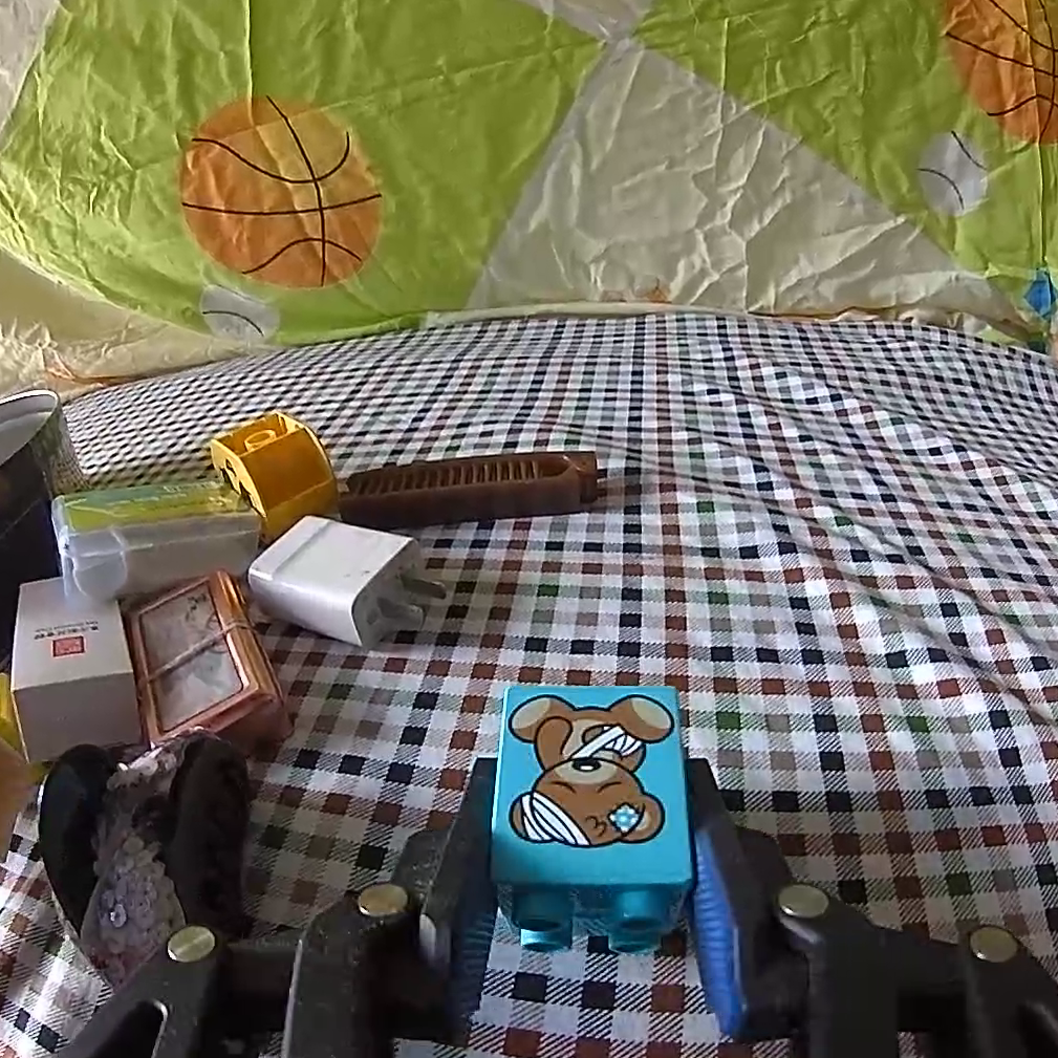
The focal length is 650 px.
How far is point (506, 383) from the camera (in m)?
0.350
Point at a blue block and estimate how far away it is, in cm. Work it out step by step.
Pixel: (587, 804)
Opposite edges: (492, 819), (688, 819)
Apparent size = 688 - 492 = 196 px
Physical size: about 3.1 cm
Distance from the camera = focal length * physical size / apparent size = 650 * 3.1 / 196 = 10.3 cm
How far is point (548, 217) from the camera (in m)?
0.381
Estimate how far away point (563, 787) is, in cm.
10.1
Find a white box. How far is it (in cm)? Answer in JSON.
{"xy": [74, 682], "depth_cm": 13.7}
